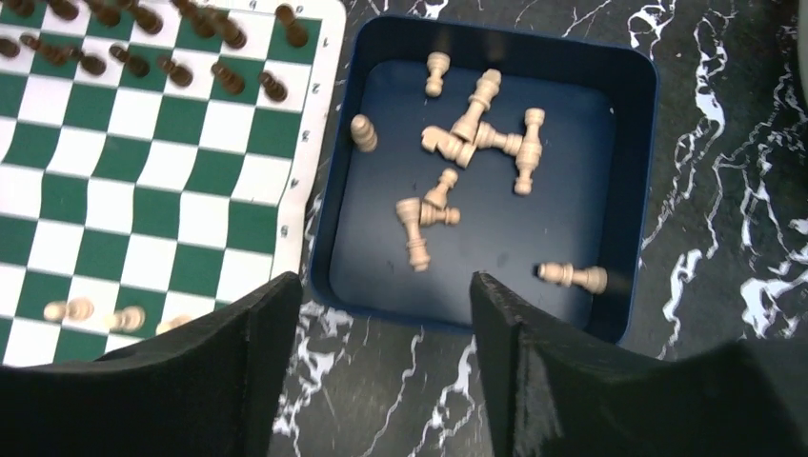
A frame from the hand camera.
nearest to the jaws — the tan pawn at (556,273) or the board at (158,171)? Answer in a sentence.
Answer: Of the tan pawn at (556,273) and the board at (158,171), the one the claw is nearest to is the tan pawn.
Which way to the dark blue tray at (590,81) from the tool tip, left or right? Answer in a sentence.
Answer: To bring the tool in line with the dark blue tray at (590,81), nudge it right.
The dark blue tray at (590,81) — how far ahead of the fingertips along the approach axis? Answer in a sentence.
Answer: The dark blue tray at (590,81) lies ahead of the gripper tips, along the gripper axis, by 7.1 inches.
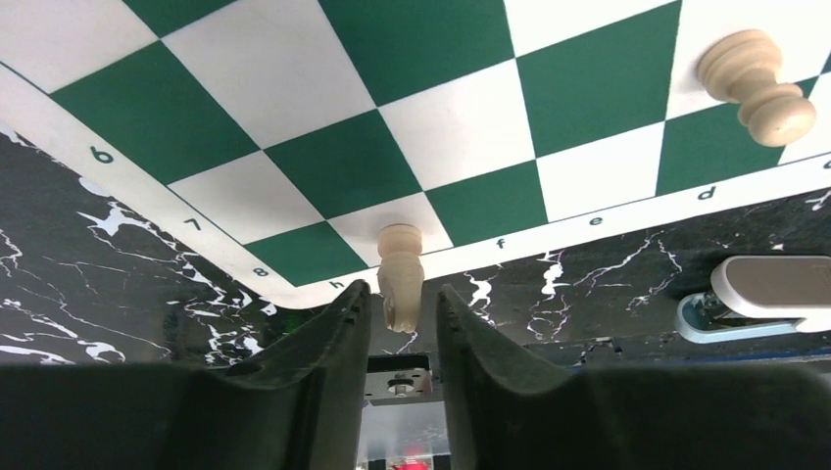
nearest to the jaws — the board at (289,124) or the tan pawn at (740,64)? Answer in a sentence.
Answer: Of the board at (289,124) and the tan pawn at (740,64), the one the claw is nearest to is the board.
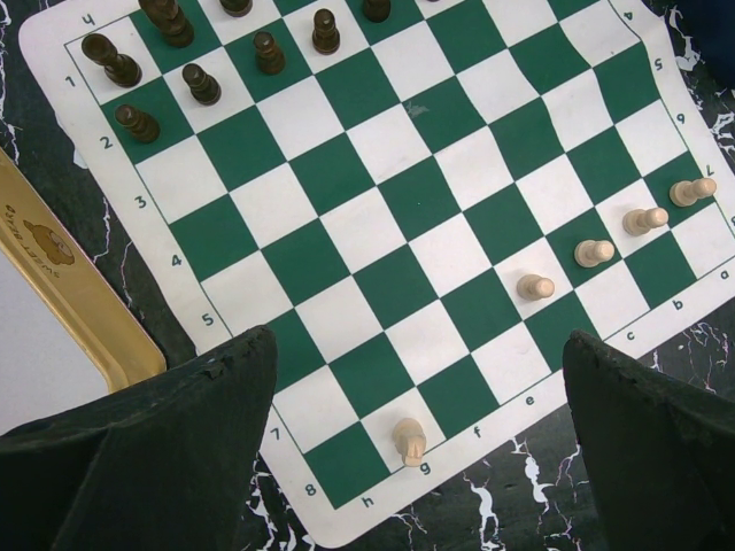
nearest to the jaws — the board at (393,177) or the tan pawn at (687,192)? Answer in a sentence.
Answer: Of the board at (393,177) and the tan pawn at (687,192), the one the claw is nearest to is the board.
